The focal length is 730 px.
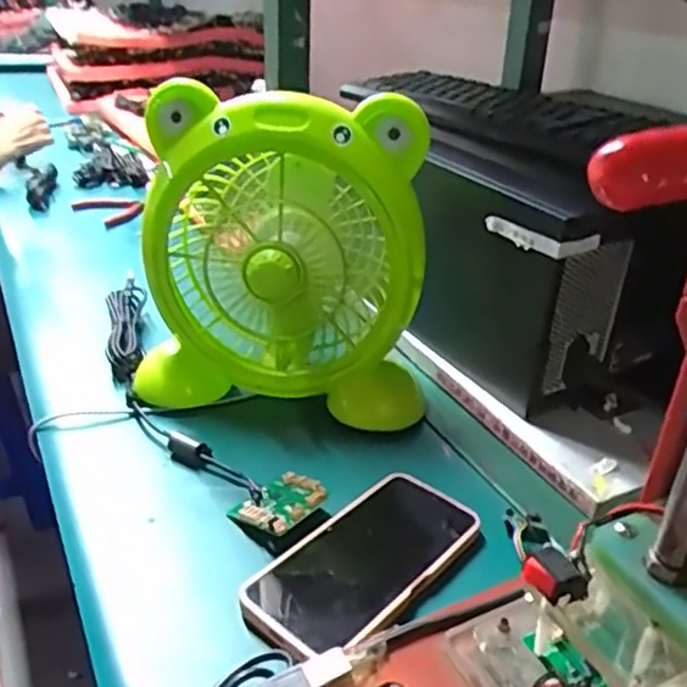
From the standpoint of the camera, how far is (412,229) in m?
0.581

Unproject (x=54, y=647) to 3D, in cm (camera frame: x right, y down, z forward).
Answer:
(-51.7, 54.3, 130.6)

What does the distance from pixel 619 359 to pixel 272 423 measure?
321mm

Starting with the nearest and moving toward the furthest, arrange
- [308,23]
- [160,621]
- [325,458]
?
[160,621]
[325,458]
[308,23]

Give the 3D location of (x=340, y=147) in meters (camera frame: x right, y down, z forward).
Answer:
(-0.002, -0.151, 0.565)

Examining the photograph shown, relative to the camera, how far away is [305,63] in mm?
879

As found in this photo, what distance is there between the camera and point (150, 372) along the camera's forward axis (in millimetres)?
659

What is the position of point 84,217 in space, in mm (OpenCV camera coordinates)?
(-383, -186, 1080)

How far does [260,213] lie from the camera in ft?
2.311

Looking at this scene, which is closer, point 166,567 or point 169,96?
point 166,567

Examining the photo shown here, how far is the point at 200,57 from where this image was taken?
1.712 meters

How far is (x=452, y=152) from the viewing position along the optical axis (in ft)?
2.306

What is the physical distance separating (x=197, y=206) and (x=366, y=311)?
7.96 inches

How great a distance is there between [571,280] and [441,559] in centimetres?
23.5

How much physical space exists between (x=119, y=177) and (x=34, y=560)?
2.470 feet

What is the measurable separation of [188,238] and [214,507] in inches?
10.20

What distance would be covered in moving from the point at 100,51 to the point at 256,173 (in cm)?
111.3

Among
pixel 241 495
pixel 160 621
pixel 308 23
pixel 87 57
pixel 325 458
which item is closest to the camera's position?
pixel 160 621

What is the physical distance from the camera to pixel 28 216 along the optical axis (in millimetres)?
1108

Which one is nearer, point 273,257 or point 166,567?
point 166,567

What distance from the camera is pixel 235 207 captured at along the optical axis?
70.9cm

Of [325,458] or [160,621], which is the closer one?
[160,621]

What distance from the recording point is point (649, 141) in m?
0.173
